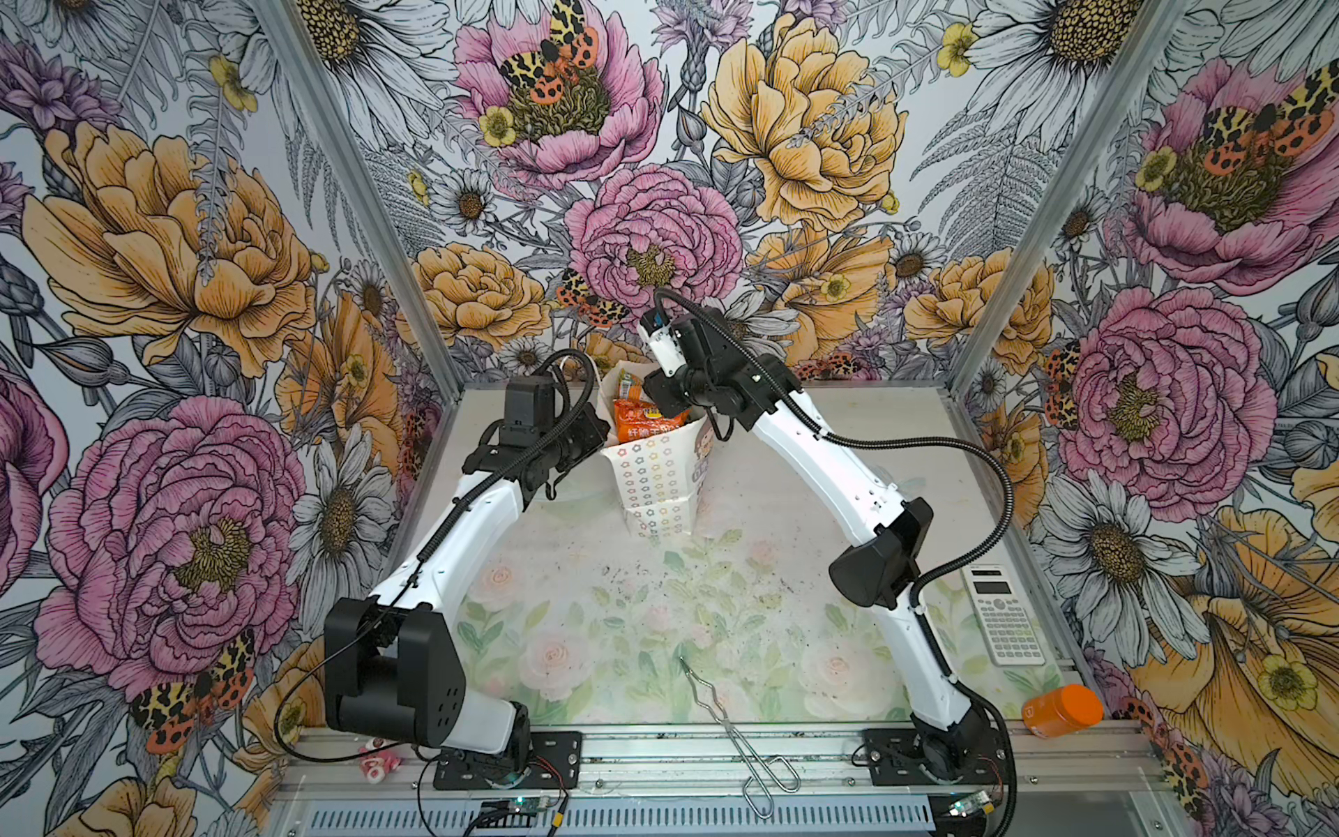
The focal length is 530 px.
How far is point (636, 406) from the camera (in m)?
0.856
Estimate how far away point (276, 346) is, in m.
0.732
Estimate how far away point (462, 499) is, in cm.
53.4
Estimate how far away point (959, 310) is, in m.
1.128
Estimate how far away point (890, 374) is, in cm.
126.9
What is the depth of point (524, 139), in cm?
86.7
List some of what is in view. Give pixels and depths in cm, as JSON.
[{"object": "pink white small toy", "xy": [374, 765], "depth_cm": 72.4}, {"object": "orange plastic bottle", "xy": [1071, 707], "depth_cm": 70.8}, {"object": "aluminium front rail", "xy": [1117, 759], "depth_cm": 76.9}, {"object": "white calculator", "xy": [1013, 642], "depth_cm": 85.0}, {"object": "metal wire tongs", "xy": [757, 784], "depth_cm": 74.2}]
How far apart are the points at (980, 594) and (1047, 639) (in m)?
0.121
